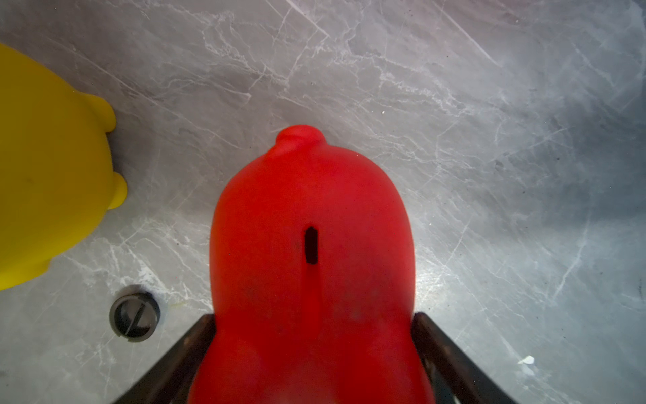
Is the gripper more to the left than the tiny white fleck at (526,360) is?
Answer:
yes
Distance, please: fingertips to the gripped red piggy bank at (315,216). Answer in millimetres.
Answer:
47 millimeters from the fingertips.
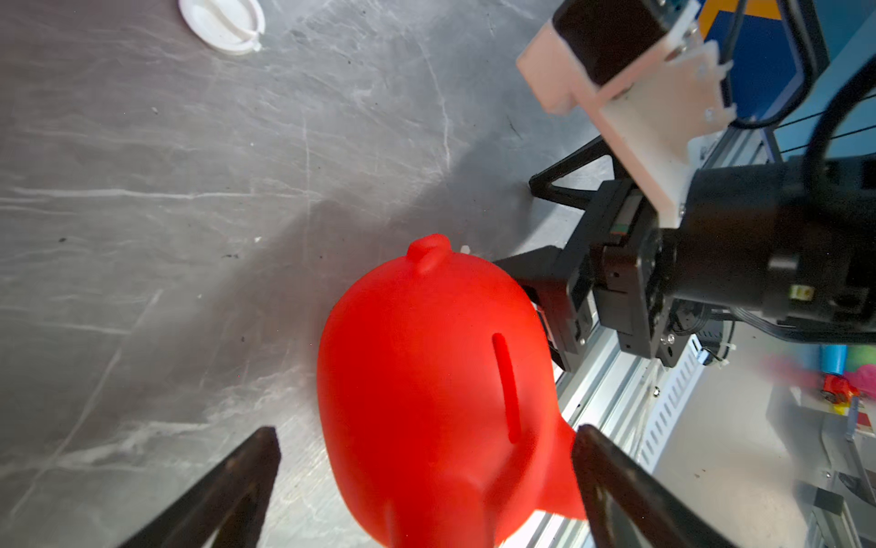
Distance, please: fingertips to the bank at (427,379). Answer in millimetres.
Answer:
19 millimeters from the fingertips.
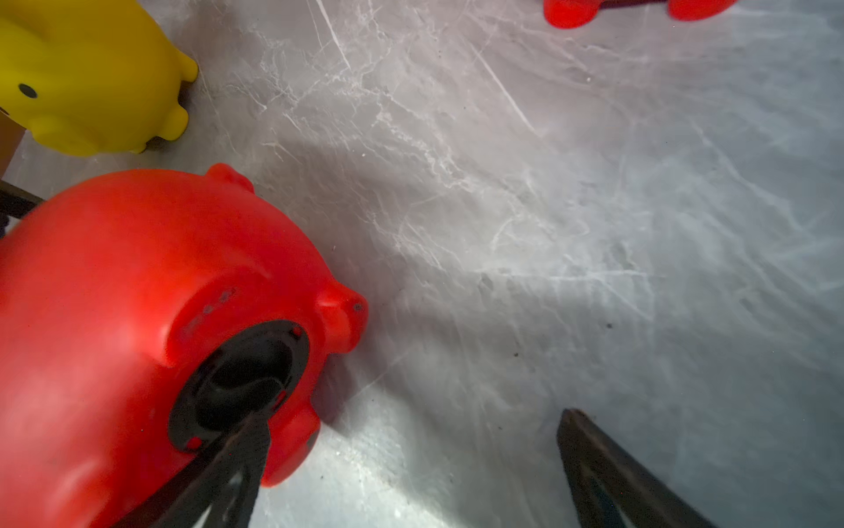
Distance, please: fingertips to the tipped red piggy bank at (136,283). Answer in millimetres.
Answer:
84 millimeters from the fingertips.
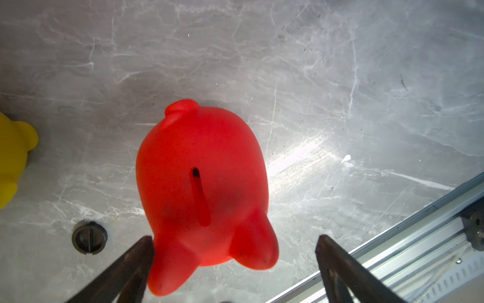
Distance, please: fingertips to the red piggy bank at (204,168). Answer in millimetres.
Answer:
45 millimeters from the fingertips.
